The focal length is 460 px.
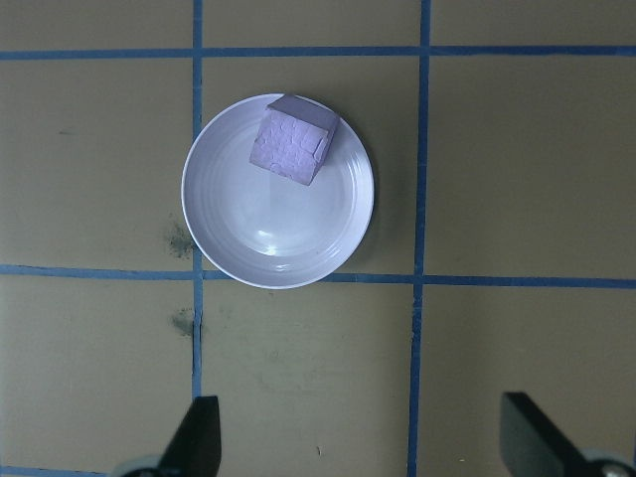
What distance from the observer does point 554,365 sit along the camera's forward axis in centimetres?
48.8

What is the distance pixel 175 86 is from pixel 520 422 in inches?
18.66

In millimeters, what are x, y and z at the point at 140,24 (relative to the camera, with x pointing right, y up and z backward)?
(-197, 228, -493)

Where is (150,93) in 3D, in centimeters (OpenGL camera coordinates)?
(-18.7, 15.4, -49.7)

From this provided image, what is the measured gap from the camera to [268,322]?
1.656 feet

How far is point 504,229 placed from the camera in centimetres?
48.2

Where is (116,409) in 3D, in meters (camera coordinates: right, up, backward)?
(-0.236, -0.199, -0.522)

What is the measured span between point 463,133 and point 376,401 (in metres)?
0.303

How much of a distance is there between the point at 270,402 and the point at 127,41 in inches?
16.73

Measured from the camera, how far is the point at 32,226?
51.5 centimetres

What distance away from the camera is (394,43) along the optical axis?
47.7cm

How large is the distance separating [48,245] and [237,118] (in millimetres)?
260

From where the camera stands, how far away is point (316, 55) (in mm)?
483

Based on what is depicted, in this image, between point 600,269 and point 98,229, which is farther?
point 98,229

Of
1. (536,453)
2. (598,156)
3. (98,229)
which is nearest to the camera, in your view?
(536,453)

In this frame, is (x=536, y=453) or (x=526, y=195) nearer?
(x=536, y=453)

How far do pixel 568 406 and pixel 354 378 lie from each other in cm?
23.1

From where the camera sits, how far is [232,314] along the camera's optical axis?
0.507 metres

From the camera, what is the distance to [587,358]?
1.593ft

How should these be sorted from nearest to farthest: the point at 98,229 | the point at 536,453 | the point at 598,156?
the point at 536,453 < the point at 598,156 < the point at 98,229

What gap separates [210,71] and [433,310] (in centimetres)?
35.1

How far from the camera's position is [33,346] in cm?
52.4
